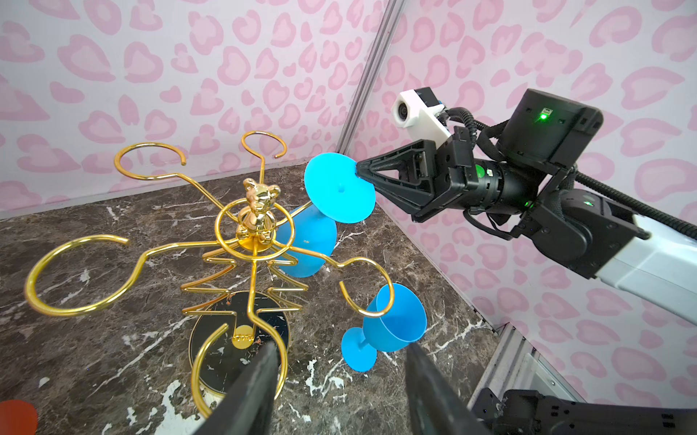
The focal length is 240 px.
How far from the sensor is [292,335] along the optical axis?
0.451 m

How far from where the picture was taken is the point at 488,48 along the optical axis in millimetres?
543

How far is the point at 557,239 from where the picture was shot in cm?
23.2

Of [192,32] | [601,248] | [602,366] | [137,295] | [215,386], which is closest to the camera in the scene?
[601,248]

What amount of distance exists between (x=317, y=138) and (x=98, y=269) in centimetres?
62.0

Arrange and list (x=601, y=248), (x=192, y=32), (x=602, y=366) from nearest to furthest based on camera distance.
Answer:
(x=601, y=248), (x=192, y=32), (x=602, y=366)

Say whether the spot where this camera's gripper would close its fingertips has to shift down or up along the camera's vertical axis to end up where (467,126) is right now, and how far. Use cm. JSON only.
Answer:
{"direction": "up", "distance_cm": 14.2}

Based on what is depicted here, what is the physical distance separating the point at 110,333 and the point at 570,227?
594 mm

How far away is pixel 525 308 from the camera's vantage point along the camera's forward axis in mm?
626

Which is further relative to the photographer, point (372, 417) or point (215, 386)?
point (372, 417)

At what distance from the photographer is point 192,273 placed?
1.505ft

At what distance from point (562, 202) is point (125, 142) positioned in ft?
2.295

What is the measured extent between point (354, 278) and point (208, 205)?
14.73 inches

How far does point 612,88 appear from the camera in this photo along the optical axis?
0.432 m

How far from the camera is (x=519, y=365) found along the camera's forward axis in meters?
0.577

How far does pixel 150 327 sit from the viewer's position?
1.265ft

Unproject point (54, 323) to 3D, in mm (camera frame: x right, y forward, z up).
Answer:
(-413, 351, -145)

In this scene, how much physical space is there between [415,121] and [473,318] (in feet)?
1.784

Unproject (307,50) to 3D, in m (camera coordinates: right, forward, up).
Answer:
(-0.081, 0.596, 0.382)

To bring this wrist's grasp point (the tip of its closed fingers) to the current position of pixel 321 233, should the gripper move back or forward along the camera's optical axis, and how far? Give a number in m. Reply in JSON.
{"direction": "forward", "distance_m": 0.193}

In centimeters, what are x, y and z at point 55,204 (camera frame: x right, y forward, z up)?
(-53.2, 45.4, 2.3)

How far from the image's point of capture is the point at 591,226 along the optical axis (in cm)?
22.1

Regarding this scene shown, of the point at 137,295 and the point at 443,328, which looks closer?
the point at 137,295

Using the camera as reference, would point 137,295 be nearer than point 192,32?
Yes

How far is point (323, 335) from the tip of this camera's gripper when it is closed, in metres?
0.409

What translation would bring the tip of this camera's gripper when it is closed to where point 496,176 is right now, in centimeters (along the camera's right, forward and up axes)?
(16.5, 16.3, 9.1)

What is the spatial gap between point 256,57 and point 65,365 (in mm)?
587
